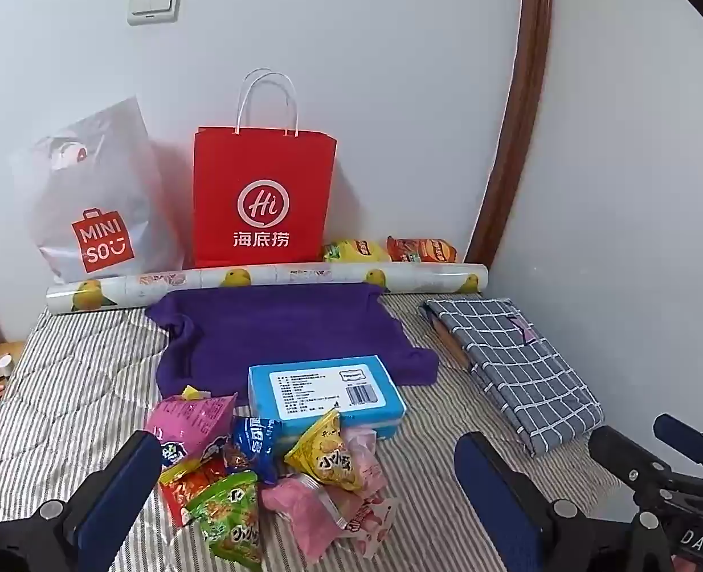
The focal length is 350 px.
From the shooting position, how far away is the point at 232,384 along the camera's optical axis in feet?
1.205

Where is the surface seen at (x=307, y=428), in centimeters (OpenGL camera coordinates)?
(-4.0, -13.6, -31.6)

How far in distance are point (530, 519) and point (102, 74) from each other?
0.722m

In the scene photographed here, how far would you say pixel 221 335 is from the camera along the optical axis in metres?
0.479

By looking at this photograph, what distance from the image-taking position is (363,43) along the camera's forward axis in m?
0.559

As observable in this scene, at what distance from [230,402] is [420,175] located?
0.656 metres

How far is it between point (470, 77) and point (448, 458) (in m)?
0.756

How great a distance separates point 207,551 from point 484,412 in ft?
1.300

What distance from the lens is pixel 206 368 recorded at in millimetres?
414

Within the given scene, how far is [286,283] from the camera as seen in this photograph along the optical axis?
1.884 ft

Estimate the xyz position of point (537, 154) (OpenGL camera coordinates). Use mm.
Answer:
(455, 329, -723)

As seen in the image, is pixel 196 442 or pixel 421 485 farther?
pixel 421 485

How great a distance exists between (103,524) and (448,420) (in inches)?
17.20

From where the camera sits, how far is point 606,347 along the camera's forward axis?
577 millimetres

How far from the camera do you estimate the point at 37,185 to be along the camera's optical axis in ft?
1.134

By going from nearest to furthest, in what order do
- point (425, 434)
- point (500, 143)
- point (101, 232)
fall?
point (425, 434)
point (101, 232)
point (500, 143)

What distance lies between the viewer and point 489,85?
69.0cm

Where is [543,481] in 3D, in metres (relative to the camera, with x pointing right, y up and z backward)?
(0.263, -0.240, -0.357)

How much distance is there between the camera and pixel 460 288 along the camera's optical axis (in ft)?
2.422

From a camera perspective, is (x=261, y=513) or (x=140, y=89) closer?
(x=261, y=513)

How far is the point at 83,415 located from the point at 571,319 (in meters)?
0.889

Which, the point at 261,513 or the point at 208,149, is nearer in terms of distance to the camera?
the point at 261,513

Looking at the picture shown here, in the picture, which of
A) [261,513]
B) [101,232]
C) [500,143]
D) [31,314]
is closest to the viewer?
[261,513]
